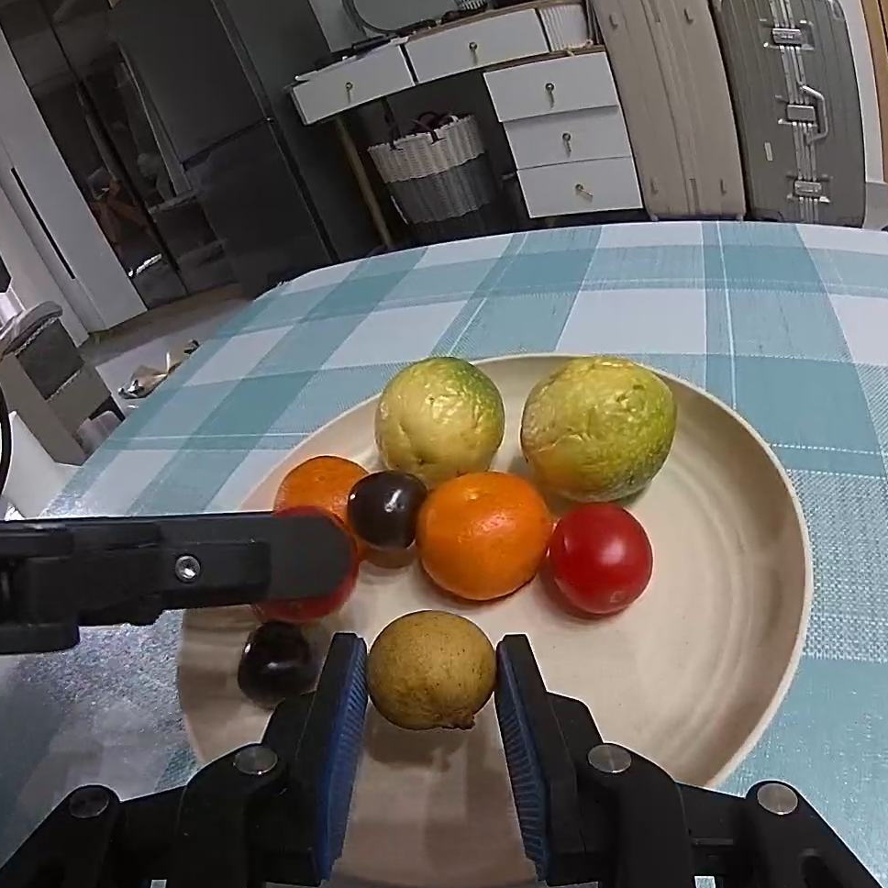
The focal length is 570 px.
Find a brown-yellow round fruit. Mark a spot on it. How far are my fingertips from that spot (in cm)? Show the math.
Where the fingertips would meet: at (434, 672), depth ≈ 12.9 cm
Brown-yellow round fruit: at (431, 669), depth ≈ 11.2 cm
Forward = object depth - fingertip depth = 11.2 - 12.9 = -1.7 cm
Right of the fingertips ≈ -0.1 cm
Down from the fingertips ≈ -0.6 cm
Straight-line distance = √(forward² + right² + down²) = √((-1.7)² + (-0.1)² + (-0.6)²) = 1.8 cm
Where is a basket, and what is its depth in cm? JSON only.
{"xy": [431, 167], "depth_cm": 141.8}
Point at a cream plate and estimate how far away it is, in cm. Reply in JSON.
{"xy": [752, 616], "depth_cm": 13.1}
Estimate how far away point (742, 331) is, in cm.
23.8
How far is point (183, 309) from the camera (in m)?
2.35
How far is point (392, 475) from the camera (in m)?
0.18
